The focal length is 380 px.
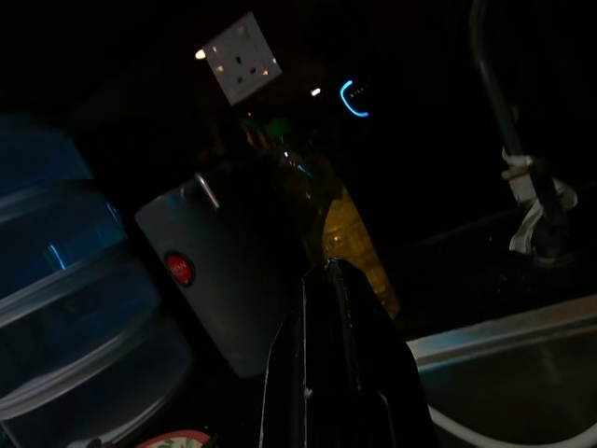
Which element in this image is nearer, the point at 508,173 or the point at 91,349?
the point at 508,173

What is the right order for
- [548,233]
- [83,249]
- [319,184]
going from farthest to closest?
[83,249] → [319,184] → [548,233]

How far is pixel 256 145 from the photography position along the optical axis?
44.7cm

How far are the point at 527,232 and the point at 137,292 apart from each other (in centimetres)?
53.2

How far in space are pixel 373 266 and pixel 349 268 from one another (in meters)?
0.355

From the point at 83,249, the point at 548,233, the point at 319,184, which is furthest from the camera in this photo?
the point at 83,249

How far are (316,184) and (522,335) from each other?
0.256 m

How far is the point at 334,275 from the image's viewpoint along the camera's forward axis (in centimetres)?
8.8

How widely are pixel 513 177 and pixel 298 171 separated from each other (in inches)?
8.78

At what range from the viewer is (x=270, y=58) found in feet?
1.572

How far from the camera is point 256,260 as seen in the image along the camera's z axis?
1.504ft

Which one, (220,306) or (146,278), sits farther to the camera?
(146,278)

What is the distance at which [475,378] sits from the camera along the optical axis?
1.197 feet

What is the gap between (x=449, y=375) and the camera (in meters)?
0.373

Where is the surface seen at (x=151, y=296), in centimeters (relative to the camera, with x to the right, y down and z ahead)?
(-22.9, 12.7, 58.6)

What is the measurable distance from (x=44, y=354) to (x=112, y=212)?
0.231 m

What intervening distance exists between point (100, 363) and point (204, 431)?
0.154 m

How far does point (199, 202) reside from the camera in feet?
1.403

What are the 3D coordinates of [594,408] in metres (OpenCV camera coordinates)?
(0.261, 0.171, 0.331)

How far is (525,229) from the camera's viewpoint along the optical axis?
0.352m

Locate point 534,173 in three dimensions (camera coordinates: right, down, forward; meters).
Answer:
(0.208, -0.037, 0.331)

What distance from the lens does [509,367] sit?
355 millimetres

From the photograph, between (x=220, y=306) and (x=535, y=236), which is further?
(x=220, y=306)
